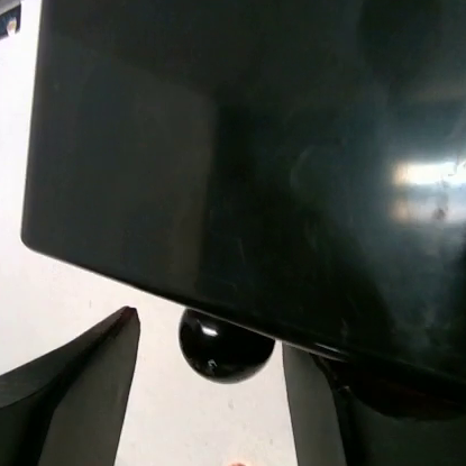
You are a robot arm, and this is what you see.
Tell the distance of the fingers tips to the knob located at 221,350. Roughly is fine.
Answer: 3 cm
